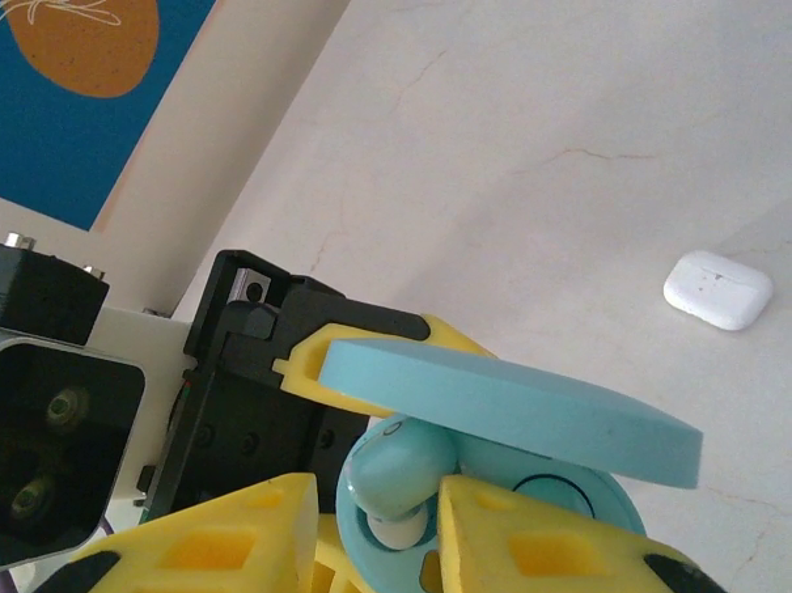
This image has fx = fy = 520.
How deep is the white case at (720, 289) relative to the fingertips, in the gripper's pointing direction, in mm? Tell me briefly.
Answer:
About 247 mm, forward only.
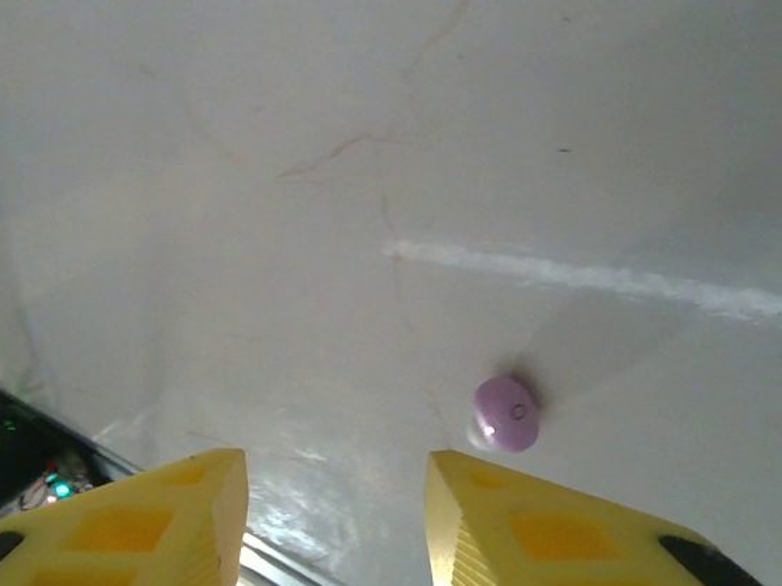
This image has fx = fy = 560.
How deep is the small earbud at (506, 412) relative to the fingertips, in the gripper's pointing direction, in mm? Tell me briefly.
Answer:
About 50 mm, forward only.
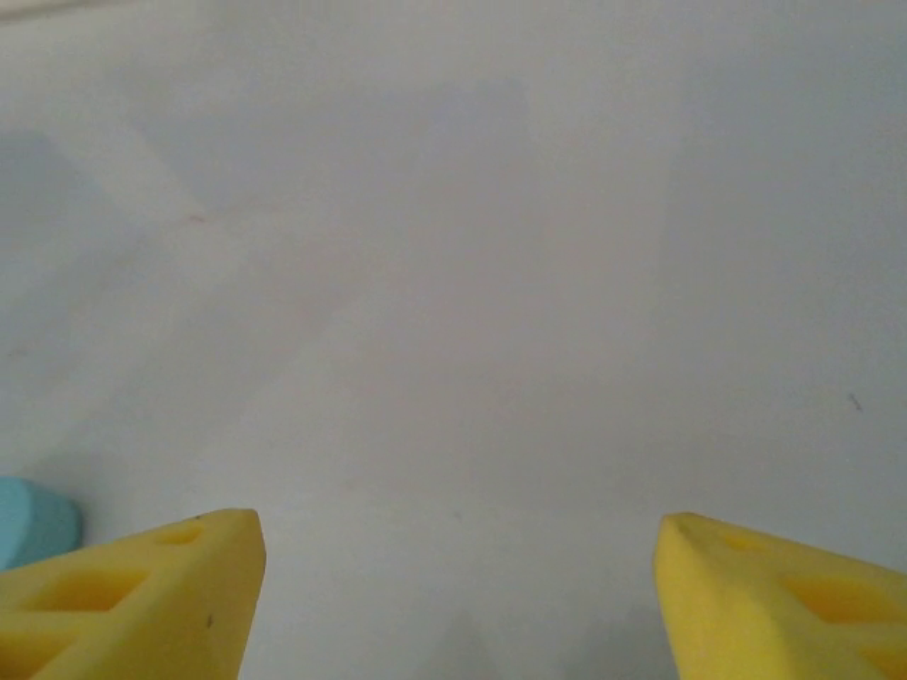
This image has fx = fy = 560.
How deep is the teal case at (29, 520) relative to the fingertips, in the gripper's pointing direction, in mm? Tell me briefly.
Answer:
About 62 mm, forward only.
